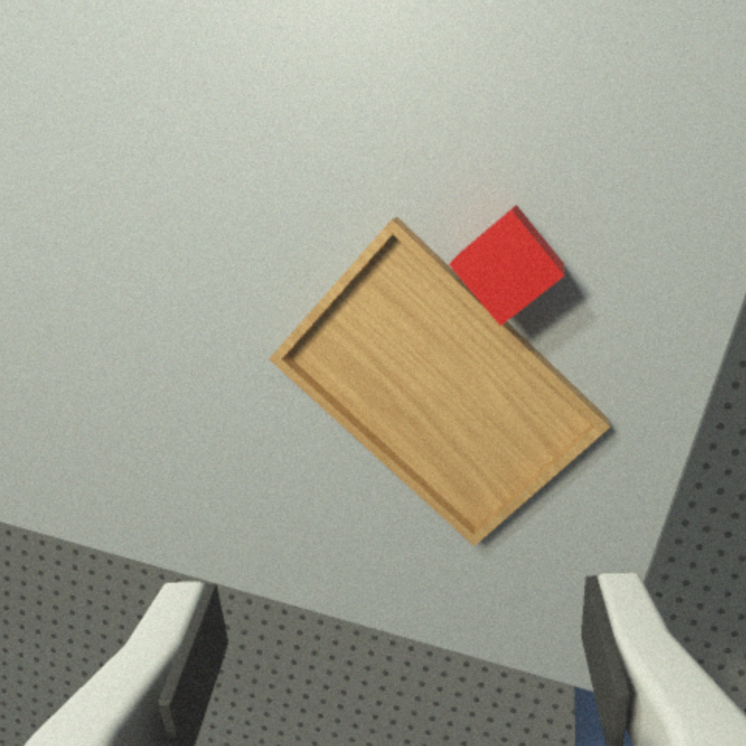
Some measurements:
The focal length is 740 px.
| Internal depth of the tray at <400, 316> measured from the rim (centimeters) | 1 |
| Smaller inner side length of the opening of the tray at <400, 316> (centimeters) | 10 |
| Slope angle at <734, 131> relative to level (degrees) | 0 |
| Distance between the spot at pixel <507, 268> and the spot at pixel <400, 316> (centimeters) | 8 |
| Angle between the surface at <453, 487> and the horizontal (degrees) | 0 |
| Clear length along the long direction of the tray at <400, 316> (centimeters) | 15 |
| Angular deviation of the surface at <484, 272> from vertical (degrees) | 90 |
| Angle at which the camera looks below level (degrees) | 68 |
